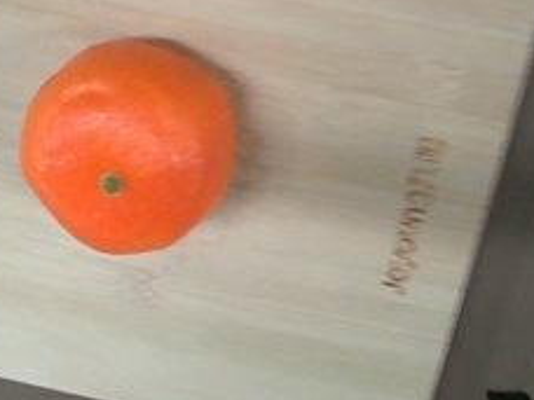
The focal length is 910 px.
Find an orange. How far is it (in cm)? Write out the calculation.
Location: (132, 132)
Opposite edges: (57, 217), (207, 67)
Apparent size = √((207 - 57)² + (217 - 67)²) = 212 px
Physical size ≈ 7.5 cm
Distance = focal length × physical size / apparent size = 910 × 7.5 / 212 = 32.2 cm
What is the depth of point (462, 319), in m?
0.383
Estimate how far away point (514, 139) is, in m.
0.353
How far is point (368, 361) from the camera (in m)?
0.384
